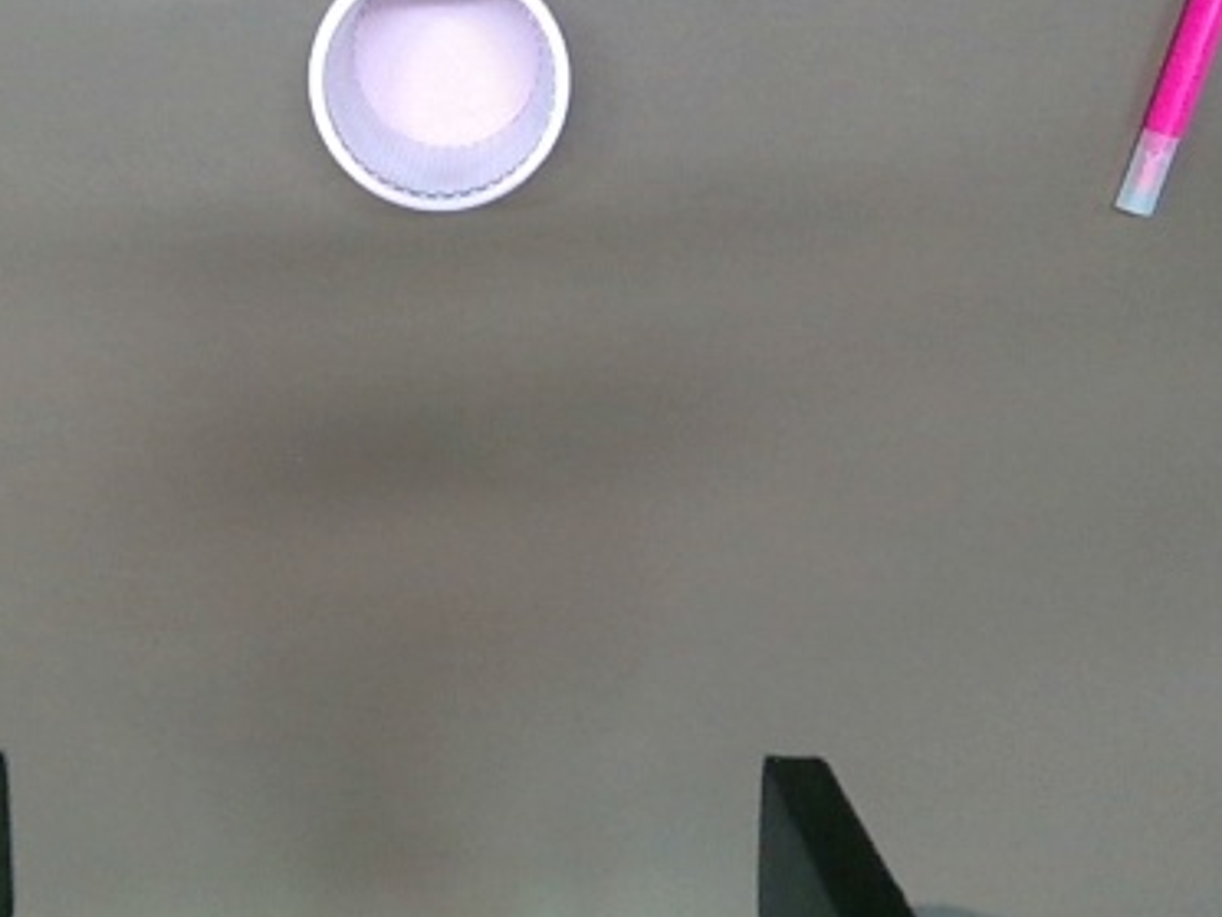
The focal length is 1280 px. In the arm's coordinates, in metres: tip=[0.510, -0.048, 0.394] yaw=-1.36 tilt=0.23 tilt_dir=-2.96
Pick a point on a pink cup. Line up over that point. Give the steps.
Pink cup: pixel (441, 60)
Spot straight below the gripper: (445, 206)
Error right in the picture ~ -0.003 m
Error up in the picture ~ 0.043 m
Picture right, in the arm's axes = (cos(yaw), sin(yaw)) = (cos(-1.36), sin(-1.36)) = (0.209, -0.978)
Picture up, in the arm's axes = (-sin(yaw), cos(yaw)) = (0.978, 0.209)
Move = error right * picture right + error up * picture up = -0.003 * (0.209, -0.978) + 0.043 * (0.978, 0.209) = (0.041, 0.012) m
New position = tip + move = (0.510, -0.048) + (0.041, 0.012) = (0.551, -0.036) m
Distance to move = sqrt(0.041**2 + 0.012**2) = 0.043 m
Lined up before moving (within 0.02 m)? 0.043 >= 0.02, so no
